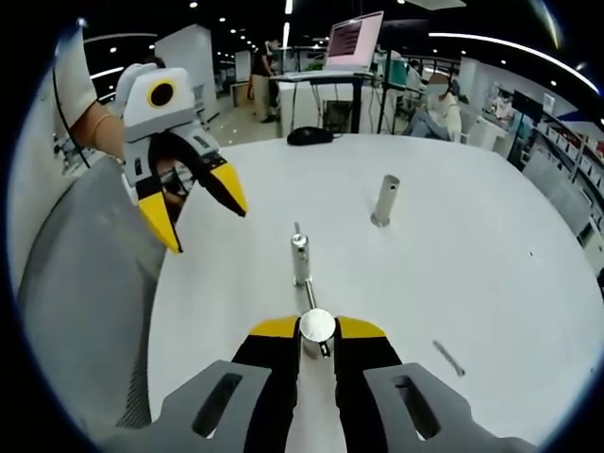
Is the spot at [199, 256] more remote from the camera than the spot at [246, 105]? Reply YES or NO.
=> NO
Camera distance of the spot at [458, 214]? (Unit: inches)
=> 10.5 inches
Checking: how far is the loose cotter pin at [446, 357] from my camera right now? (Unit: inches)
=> 5.0 inches
